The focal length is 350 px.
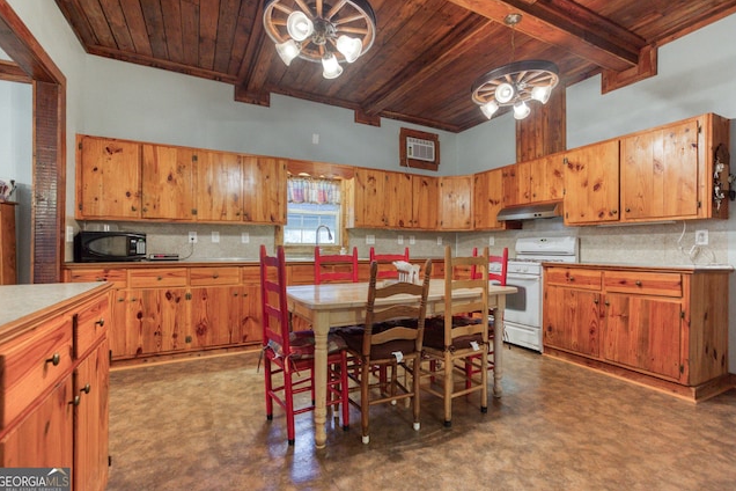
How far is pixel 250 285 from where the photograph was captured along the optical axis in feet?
11.9

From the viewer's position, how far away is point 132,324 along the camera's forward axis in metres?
3.17

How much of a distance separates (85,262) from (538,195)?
467cm

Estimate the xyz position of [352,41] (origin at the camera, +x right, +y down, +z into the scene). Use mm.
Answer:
(-93, -1208, 2062)

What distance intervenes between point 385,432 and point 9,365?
1829 millimetres

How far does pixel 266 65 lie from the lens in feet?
11.4

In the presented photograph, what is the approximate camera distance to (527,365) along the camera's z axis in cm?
328

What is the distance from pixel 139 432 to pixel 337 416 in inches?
46.0

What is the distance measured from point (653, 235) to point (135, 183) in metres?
5.02

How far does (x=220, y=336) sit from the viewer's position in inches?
138

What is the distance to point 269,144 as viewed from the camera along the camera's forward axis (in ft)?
14.2

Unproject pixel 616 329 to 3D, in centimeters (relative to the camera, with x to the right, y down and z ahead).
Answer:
(215, 73, 304)

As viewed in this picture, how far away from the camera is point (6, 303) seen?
0.96 metres

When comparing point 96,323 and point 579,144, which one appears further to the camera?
point 579,144

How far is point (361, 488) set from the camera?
1.60 meters

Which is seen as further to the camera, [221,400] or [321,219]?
[321,219]

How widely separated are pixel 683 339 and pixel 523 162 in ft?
7.97

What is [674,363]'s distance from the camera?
105 inches

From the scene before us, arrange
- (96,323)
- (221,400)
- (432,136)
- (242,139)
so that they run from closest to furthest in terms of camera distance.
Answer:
(96,323) < (221,400) < (242,139) < (432,136)

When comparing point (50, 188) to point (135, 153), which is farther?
point (135, 153)

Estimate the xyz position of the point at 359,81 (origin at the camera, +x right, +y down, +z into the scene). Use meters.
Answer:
(-0.10, -1.93, 4.12)

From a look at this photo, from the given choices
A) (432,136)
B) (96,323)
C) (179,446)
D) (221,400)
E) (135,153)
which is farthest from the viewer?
(432,136)

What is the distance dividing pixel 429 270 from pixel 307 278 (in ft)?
6.93
